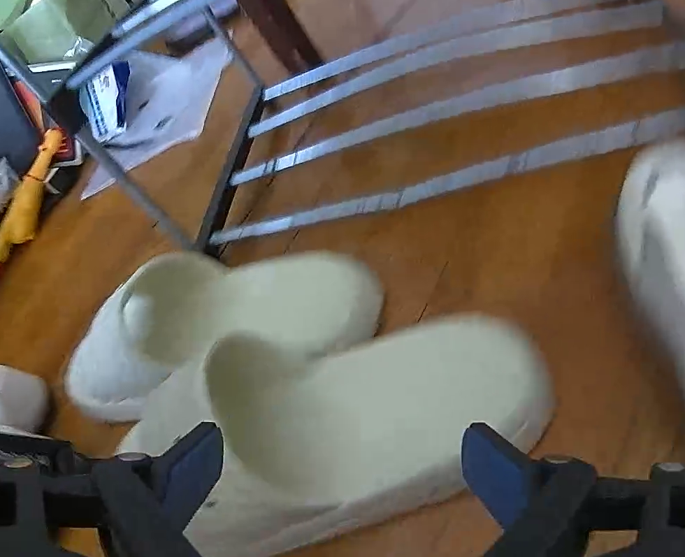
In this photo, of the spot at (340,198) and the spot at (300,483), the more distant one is the spot at (340,198).
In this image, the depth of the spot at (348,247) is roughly thirty-seven centimetres.
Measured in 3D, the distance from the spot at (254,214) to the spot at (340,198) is nine centimetres.
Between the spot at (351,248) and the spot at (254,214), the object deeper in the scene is the spot at (254,214).
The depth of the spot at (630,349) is twenty-four centimetres.
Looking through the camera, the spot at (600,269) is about twenty-seven centimetres away.
